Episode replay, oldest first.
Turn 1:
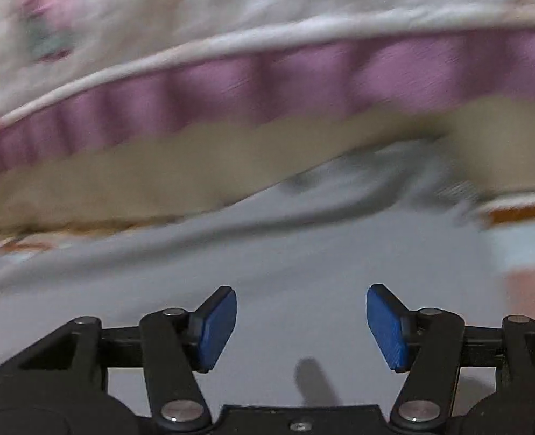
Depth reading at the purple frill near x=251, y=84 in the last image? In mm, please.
The depth of the purple frill near x=251, y=84 in the last image is 219 mm.

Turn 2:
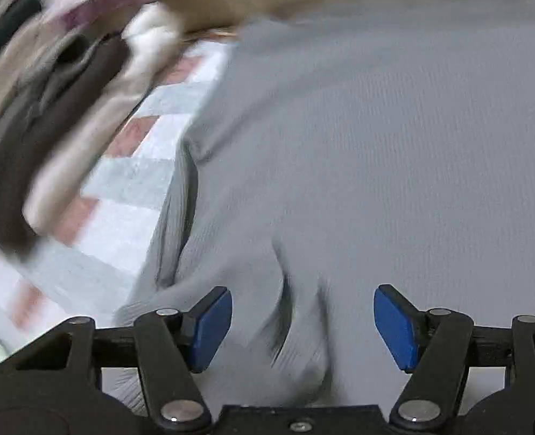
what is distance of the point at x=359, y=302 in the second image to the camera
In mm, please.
Looking through the camera, the point at x=359, y=302 in the second image is about 227 mm away.

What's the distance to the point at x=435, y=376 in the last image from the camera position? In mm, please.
The point at x=435, y=376 in the last image is at a depth of 64 mm.

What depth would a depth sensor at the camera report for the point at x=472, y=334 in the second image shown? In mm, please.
The depth at the point at x=472, y=334 in the second image shown is 81 mm.

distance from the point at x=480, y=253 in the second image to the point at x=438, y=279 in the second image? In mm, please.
The vector from the point at x=480, y=253 in the second image to the point at x=438, y=279 in the second image has a length of 30 mm.

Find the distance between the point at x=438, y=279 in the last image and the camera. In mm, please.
The z-distance from the camera to the point at x=438, y=279 in the last image is 211 mm.

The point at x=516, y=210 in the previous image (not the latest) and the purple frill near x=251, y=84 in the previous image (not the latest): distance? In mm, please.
The point at x=516, y=210 in the previous image (not the latest) and the purple frill near x=251, y=84 in the previous image (not the latest) sit about 185 mm from each other.

